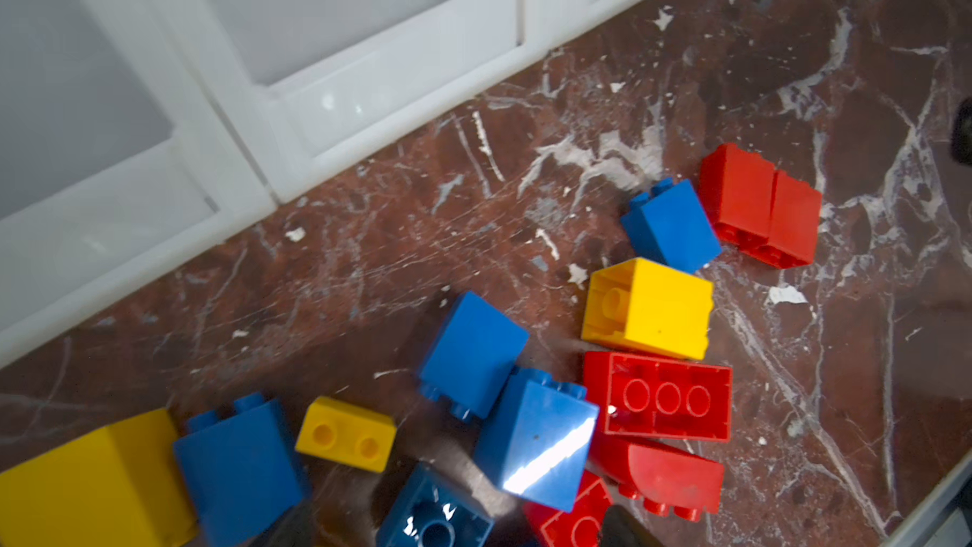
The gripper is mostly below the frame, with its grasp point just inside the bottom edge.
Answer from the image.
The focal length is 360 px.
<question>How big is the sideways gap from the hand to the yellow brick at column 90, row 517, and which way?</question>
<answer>Left 10.6 cm.</answer>
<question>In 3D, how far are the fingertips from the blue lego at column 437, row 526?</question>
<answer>About 4.9 cm.</answer>
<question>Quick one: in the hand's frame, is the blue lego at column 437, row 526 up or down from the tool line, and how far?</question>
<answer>Down 4.0 cm.</answer>
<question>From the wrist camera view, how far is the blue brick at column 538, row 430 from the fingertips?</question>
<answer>About 5.1 cm.</answer>
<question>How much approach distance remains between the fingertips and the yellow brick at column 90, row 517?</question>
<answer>About 0.7 cm.</answer>
